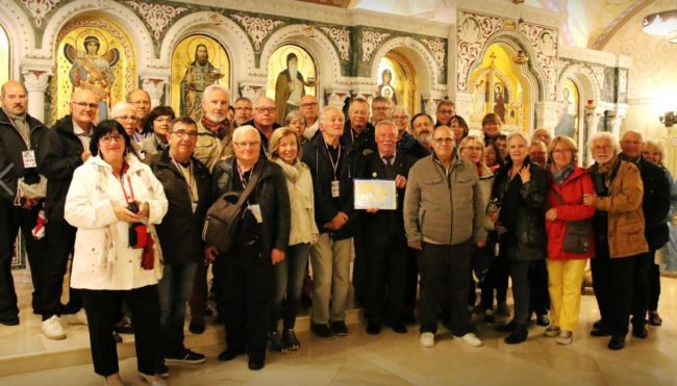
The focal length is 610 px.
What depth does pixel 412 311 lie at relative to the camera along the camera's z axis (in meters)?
5.50

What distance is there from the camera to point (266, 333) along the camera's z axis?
4309 mm

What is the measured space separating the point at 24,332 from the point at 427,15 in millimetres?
8143

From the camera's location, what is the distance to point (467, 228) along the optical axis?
480 centimetres

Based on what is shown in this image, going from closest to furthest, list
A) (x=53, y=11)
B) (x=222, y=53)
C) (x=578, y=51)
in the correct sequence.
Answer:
(x=53, y=11)
(x=222, y=53)
(x=578, y=51)

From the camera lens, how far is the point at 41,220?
14.4 feet

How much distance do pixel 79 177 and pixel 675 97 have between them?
42.8ft

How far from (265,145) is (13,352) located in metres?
2.29

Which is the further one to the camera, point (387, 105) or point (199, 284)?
point (387, 105)

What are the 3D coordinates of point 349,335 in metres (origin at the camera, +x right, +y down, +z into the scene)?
(0.09, 1.19, 5.13)

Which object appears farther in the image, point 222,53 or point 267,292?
point 222,53

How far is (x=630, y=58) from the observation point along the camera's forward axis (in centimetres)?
1334

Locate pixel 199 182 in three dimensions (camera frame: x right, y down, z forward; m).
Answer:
(-0.96, -0.07, 4.23)

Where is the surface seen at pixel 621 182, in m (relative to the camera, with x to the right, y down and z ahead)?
(2.24, -0.08, 4.85)

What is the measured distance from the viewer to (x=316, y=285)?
492 cm

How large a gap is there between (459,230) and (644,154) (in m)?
2.34

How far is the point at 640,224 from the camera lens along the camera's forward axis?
4.95 metres

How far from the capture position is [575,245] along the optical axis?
4.80 meters

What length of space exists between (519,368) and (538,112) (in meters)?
8.34

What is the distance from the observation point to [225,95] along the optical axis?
15.1ft

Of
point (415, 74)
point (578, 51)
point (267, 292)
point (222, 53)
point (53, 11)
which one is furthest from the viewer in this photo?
point (578, 51)

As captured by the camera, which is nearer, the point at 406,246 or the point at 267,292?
the point at 267,292

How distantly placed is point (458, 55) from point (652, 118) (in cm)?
579
